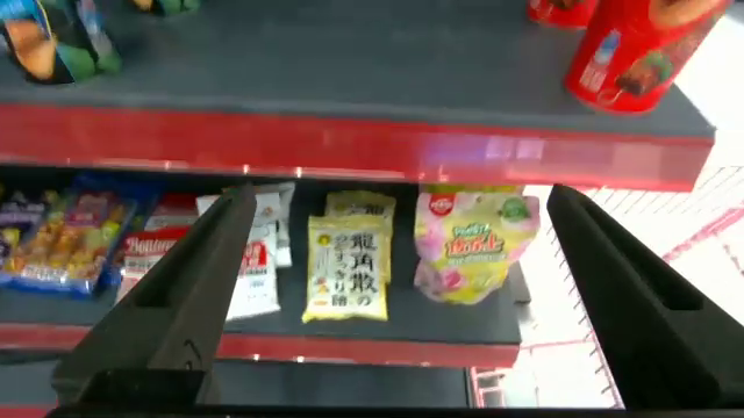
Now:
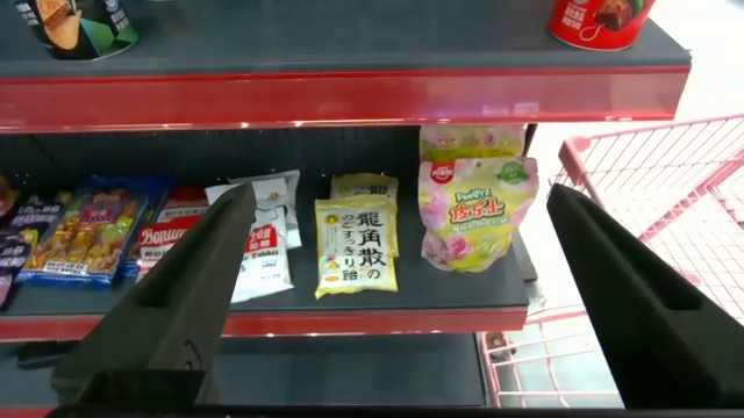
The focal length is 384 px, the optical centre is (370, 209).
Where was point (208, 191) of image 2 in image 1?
[199, 201]
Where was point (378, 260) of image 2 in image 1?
[369, 286]
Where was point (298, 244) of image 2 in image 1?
[288, 263]
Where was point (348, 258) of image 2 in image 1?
[338, 282]
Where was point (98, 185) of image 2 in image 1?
[86, 185]
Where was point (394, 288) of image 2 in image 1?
[384, 317]
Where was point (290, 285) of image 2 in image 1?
[277, 306]
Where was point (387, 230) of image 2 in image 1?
[381, 254]
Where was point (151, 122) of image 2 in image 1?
[131, 158]
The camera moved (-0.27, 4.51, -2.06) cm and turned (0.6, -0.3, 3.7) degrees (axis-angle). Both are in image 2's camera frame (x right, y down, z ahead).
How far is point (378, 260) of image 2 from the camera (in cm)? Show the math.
Same point in image 1: (369, 286)
Lens distortion: small
Without the rotation = (369, 286) rotated by (-0.6, 0.3, -3.7) degrees = (376, 290)
Parallax in y = 290 − 260 = 30 px
Pixels from centre = 290 − 209 = 81 px
Depth = (focal length × move down − pixels from centre × move ahead) ÷ parallax = (384 × 4.51 − 81 × (-2.06)) ÷ 30 = (1731.84 − (-166.86)) ÷ 30 = 1898.7 ÷ 30 = 63.3 cm
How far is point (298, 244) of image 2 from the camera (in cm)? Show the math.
Same point in image 1: (288, 263)
Lens distortion: small
Without the rotation = (288, 263) rotated by (-0.6, 0.3, -3.7) degrees = (294, 272)
Parallax in y = 272 − 244 = 28 px
Pixels from centre = 272 − 209 = 63 px
Depth = (focal length × move down − pixels from centre × move ahead) ÷ parallax = (384 × 4.51 − 63 × (-2.06)) ÷ 28 = (1731.84 − (-129.78)) ÷ 28 = 1861.62 ÷ 28 = 66.5 cm
